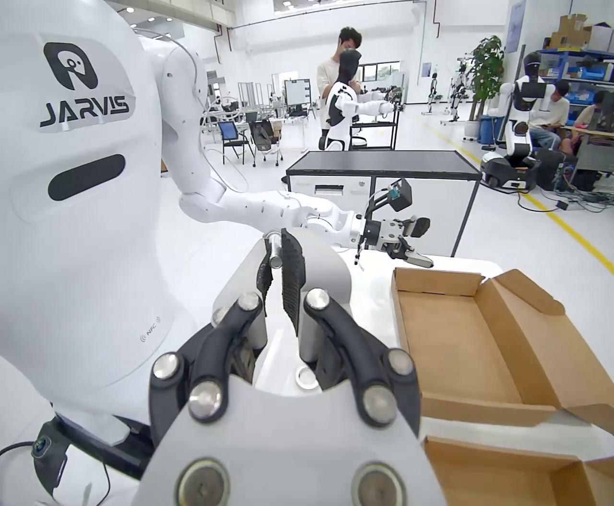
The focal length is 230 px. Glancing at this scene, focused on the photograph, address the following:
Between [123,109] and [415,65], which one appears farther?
[415,65]

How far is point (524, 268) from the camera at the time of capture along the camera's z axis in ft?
5.55

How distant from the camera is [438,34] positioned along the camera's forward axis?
13.149 feet

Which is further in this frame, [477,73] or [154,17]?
[154,17]

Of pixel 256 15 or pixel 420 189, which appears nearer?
pixel 420 189

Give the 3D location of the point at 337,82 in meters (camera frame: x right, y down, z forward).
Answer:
(0.300, -1.203, 1.651)

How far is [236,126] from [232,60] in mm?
3048

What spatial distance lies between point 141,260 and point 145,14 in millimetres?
6717

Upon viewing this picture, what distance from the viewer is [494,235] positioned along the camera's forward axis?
2086 millimetres

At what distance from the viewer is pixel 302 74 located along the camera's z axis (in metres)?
5.03

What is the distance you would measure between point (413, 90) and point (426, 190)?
17.200 feet

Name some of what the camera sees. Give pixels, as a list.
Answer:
- small metal pin (275, 249)

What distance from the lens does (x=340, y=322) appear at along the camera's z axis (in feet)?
0.26

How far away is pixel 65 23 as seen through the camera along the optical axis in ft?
0.47

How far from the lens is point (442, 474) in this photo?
0.31 meters

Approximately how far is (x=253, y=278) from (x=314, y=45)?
20.967 feet

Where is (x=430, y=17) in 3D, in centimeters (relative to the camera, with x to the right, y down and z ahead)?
(251.9, -428.6, 391.5)

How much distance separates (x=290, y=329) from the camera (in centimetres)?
54.3
